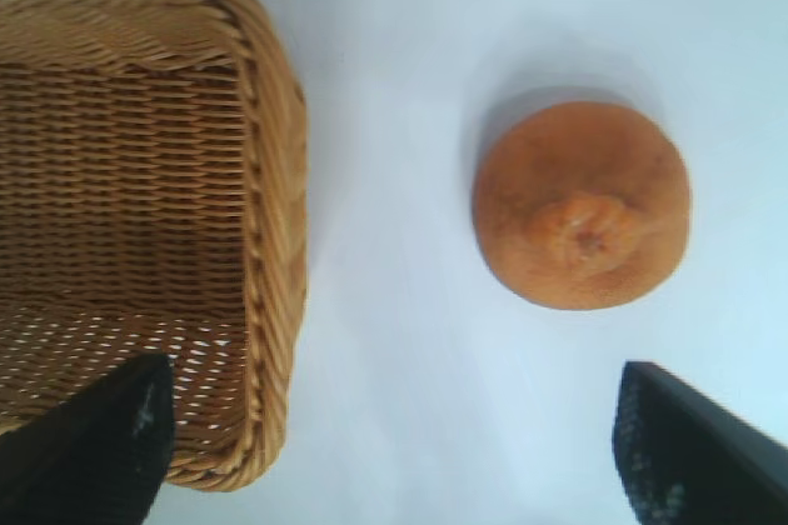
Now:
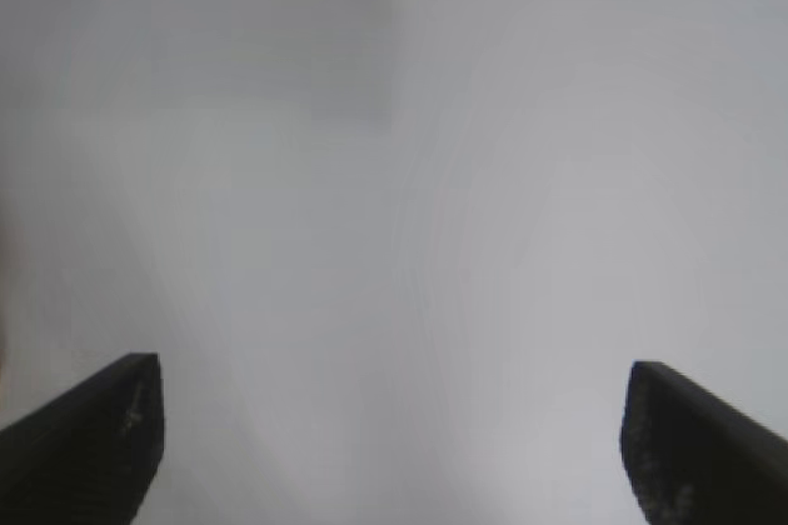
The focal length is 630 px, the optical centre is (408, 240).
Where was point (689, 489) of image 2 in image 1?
on the gripper
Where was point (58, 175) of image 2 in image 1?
[408, 135]
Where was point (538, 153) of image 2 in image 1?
out of view
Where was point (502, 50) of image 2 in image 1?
out of view
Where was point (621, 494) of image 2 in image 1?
out of view
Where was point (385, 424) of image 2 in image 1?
hidden
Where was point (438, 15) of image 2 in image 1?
out of view
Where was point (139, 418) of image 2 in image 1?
on the gripper
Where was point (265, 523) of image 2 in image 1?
[487, 498]
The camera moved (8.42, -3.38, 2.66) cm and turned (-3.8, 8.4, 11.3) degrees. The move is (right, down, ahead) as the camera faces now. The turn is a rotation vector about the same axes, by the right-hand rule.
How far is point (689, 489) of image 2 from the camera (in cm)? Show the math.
Match in image 1: it moves with the camera, so can't triangulate
Estimated depth: about 9.9 cm
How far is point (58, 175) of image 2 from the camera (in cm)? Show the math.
Match in image 1: (408, 135)
Lens distortion: small
With the camera's turn undone = (408, 135) rotated by (3.8, -8.4, -11.3) degrees = (289, 101)
Disparity in x = 289 - 58 = 231 px
Pixels from centre = 289 - 408 = -119 px
Depth = (focal length * move right - pixels from centre * move ahead) / disparity = (630 * 8.42 - (-119) * 2.66) / 231 = (5304.6 - (-316.54)) / 231 = 5621.14 / 231 = 24.3 cm
